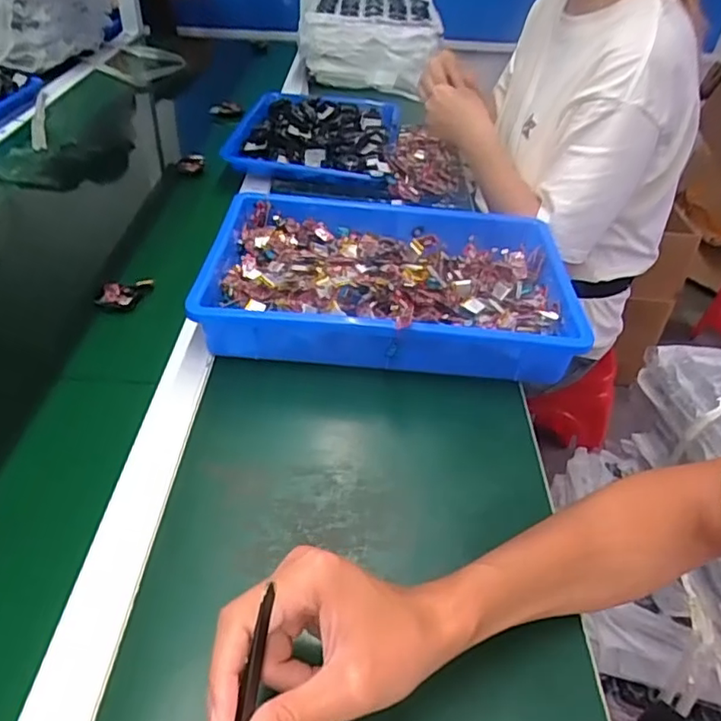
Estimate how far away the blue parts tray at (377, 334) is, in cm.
64.8
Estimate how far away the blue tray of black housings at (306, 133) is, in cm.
97.3
